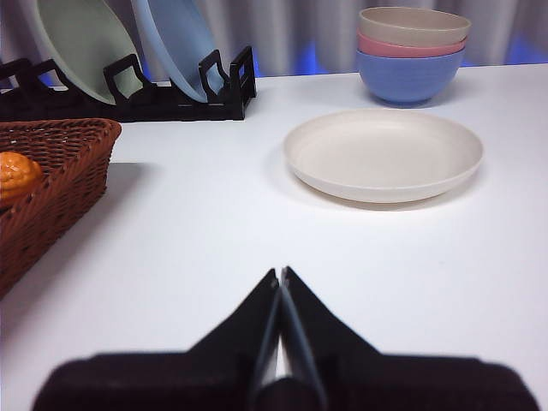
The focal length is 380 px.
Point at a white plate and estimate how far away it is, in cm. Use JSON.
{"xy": [368, 154], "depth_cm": 43.3}
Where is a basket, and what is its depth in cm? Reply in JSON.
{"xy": [32, 216], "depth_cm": 27.2}
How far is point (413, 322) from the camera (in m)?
0.246
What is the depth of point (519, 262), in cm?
28.4
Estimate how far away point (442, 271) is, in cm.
28.1
